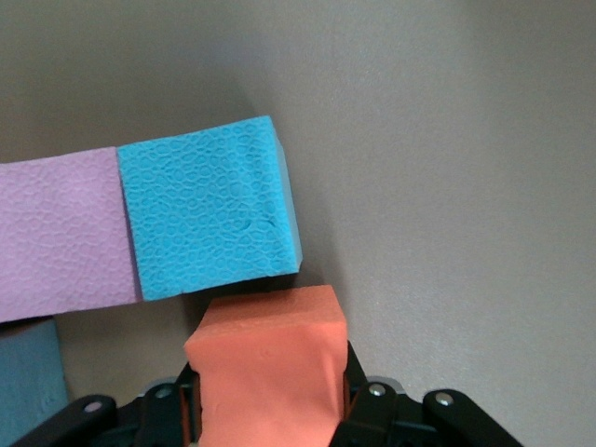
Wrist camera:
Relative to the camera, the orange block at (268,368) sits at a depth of 13.0 cm.
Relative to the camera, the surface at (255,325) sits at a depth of 13.2 cm.
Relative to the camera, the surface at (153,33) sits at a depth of 19.6 cm.
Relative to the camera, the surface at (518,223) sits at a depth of 19.1 cm.
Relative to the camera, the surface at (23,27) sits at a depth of 19.7 cm.
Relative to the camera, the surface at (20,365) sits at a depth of 16.0 cm.
